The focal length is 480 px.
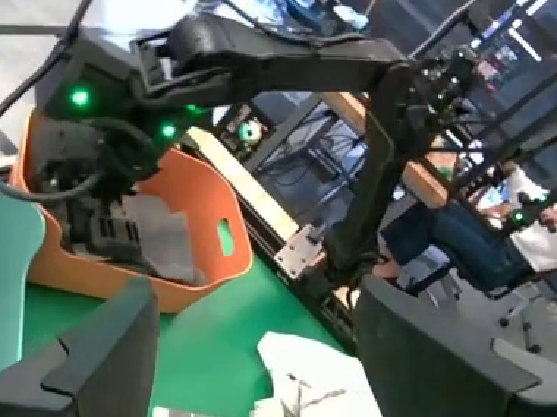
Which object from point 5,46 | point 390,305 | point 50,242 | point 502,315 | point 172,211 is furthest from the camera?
point 502,315

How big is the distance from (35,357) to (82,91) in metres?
0.351

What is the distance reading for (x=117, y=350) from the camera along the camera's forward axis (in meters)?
0.069

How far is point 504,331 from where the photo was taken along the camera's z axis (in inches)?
147.29

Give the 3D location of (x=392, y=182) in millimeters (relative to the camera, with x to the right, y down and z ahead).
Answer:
(138, -32, 616)

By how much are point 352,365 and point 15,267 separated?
48.1 cm

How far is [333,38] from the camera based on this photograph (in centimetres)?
46.6

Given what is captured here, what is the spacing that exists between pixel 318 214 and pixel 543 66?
2275 mm

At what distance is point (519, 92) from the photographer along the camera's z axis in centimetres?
392.1

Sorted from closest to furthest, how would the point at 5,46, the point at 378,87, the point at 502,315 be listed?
the point at 378,87
the point at 5,46
the point at 502,315

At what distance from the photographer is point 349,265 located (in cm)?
74.9

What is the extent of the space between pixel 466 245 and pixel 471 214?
14.5 centimetres

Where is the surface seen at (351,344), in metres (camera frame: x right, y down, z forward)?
(0.114, 0.221, 0.784)

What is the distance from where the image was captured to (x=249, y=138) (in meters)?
2.352

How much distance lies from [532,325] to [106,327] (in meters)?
4.443

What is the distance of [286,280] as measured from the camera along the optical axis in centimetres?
80.2

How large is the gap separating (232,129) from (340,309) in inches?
66.62

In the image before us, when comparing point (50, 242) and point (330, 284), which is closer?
point (50, 242)

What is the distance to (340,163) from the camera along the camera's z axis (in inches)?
124.26

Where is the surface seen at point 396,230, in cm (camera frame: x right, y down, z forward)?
(58.9, 11.4, 253.3)

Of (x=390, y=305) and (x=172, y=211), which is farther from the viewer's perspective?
(x=172, y=211)

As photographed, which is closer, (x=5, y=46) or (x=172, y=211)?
(x=172, y=211)

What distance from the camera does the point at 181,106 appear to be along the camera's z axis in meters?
0.405
